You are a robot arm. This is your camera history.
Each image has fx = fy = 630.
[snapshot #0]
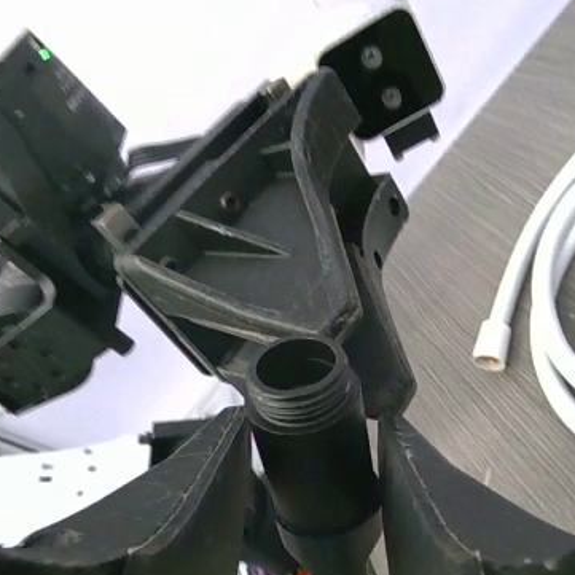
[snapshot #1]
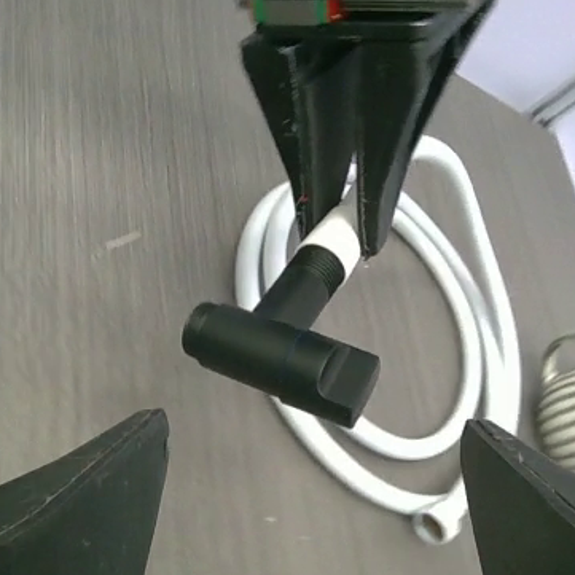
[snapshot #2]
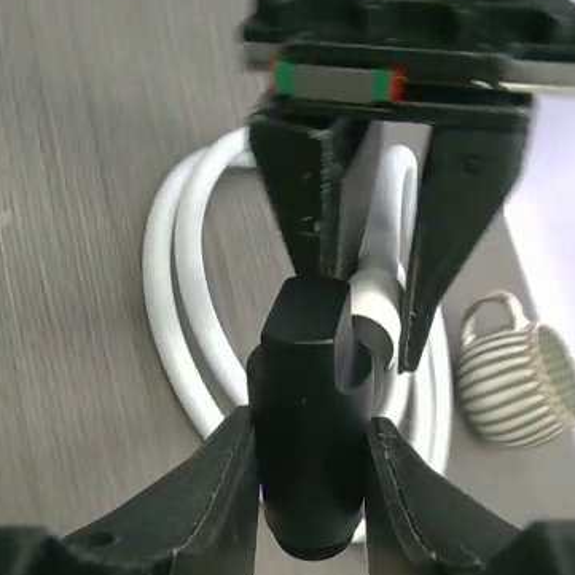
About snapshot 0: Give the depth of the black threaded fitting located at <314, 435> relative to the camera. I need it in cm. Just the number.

11.8

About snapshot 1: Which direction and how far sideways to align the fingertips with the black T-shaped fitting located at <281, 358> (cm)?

left: 1.0

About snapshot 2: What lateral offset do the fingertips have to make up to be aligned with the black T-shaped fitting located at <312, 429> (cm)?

right: 0.1

